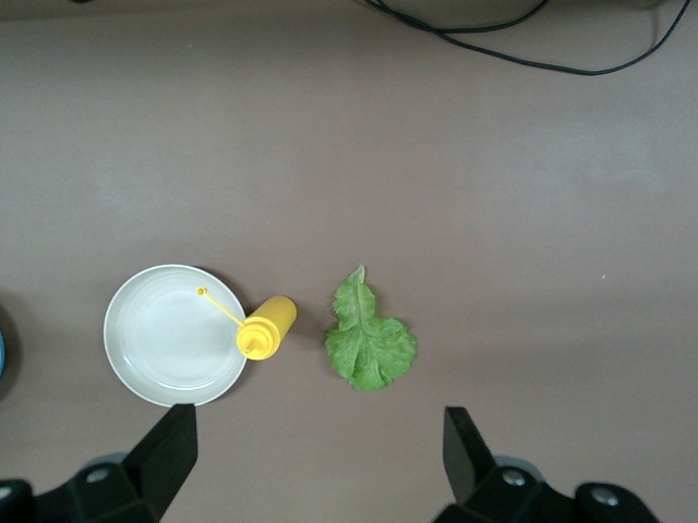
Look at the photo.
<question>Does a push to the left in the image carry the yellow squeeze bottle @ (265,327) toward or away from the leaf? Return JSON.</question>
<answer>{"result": "away from"}</answer>
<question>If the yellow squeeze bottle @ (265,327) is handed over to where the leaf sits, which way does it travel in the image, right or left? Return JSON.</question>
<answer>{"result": "right"}</answer>
